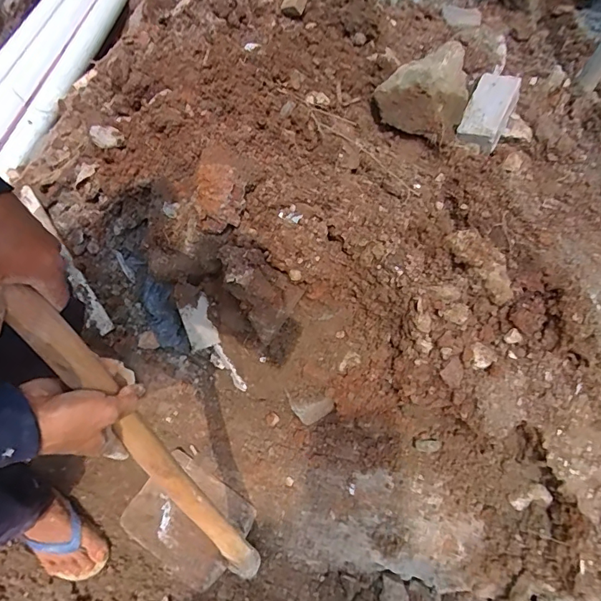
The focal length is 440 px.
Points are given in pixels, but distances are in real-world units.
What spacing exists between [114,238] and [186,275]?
11.92 inches

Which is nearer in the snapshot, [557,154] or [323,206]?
[323,206]

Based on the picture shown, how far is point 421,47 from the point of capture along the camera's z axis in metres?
1.288

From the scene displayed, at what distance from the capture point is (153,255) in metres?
0.847

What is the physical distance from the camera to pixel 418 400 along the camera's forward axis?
803 millimetres

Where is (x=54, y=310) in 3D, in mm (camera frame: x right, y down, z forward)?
(-214, 9, 384)

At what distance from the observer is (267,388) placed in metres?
0.915

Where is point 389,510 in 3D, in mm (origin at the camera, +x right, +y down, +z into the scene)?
(181, 429, 898)

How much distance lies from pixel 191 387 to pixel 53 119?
3.592 feet

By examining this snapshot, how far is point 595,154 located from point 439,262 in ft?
2.463

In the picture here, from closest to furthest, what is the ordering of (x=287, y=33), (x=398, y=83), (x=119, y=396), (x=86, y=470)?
1. (x=119, y=396)
2. (x=86, y=470)
3. (x=398, y=83)
4. (x=287, y=33)

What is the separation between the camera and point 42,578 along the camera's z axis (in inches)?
33.03

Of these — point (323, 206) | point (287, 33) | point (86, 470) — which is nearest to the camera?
point (323, 206)

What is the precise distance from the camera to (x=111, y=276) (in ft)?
3.465

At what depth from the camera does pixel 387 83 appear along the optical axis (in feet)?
3.418

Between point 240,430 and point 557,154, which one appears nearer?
point 240,430

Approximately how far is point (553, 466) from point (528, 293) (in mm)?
323

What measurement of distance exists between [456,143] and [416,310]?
1.931 ft

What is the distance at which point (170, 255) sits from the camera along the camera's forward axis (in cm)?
83.7

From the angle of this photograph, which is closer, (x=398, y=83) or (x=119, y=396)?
(x=119, y=396)

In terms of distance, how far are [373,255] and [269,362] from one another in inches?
11.89

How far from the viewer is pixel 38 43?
1.684 meters

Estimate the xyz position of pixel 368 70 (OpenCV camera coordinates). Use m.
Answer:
(0.179, -0.609, 1.166)
